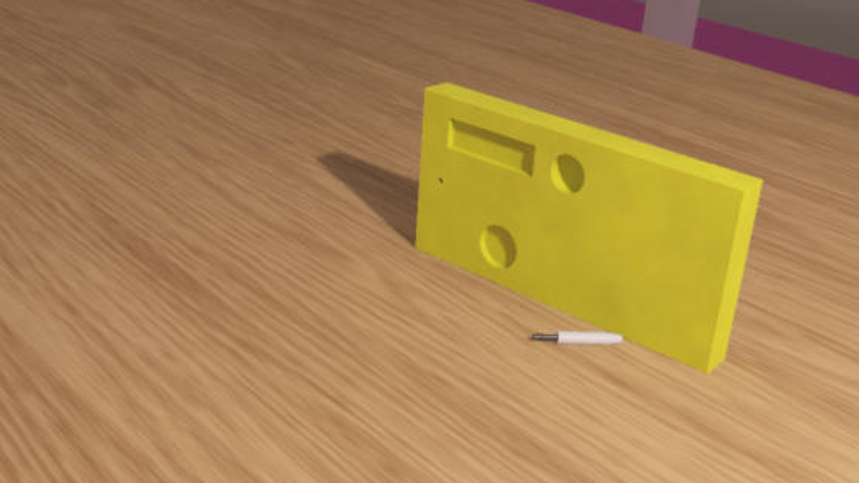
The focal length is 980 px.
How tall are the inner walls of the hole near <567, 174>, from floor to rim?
about 0.3 inches
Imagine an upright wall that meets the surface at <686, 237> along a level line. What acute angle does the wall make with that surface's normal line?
about 90 degrees
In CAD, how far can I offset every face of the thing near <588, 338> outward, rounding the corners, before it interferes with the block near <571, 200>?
about 0.2 inches
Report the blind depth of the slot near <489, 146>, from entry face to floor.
about 0.2 inches
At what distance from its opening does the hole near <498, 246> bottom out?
about 0.2 inches
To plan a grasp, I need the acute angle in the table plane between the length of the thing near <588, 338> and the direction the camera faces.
about 87 degrees
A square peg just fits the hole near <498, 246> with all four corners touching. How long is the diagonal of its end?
about 1.1 inches
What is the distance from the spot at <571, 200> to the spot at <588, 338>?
about 3.1 inches
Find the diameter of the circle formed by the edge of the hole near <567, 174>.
about 0.9 inches
